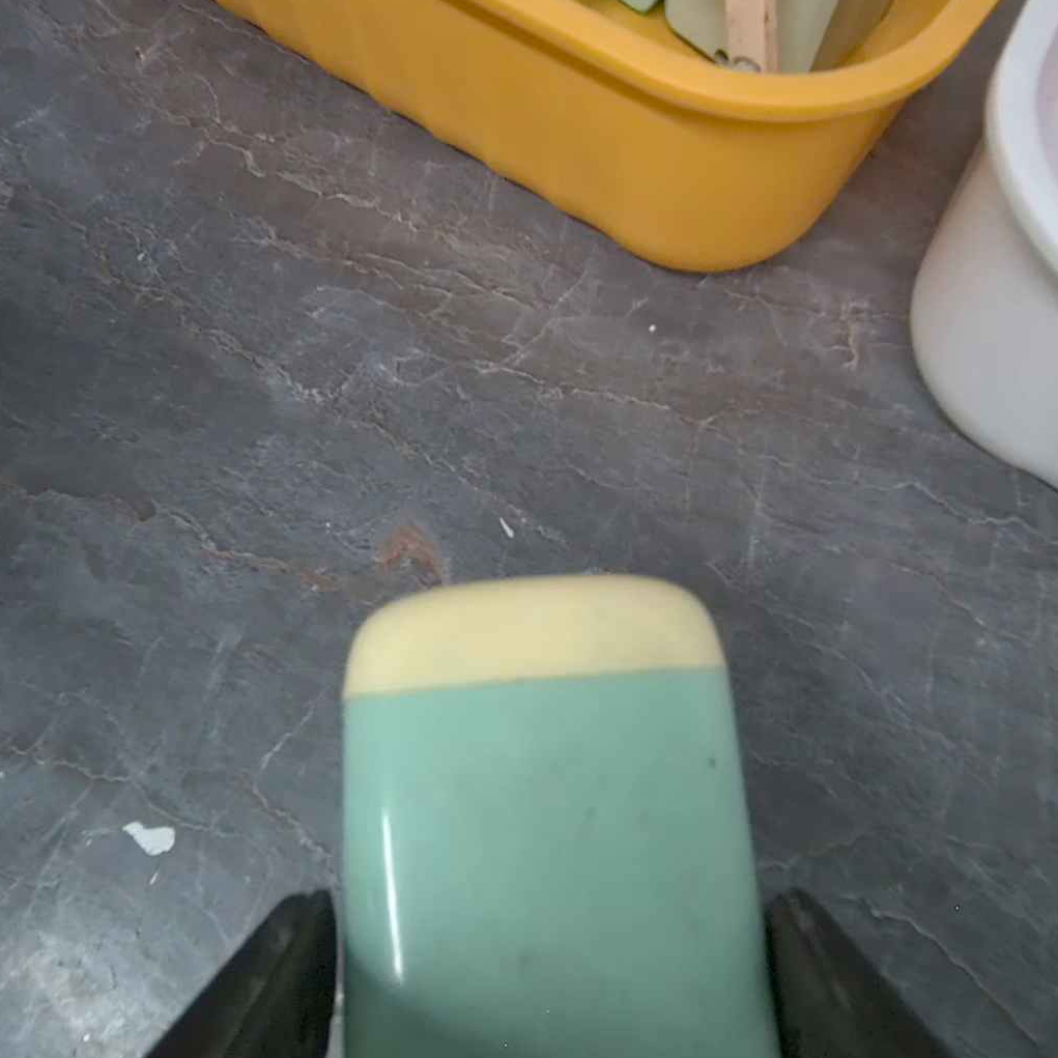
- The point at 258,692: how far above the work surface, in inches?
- 0.0 inches
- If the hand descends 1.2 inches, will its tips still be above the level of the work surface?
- yes
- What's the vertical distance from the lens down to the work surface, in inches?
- 6.7 inches
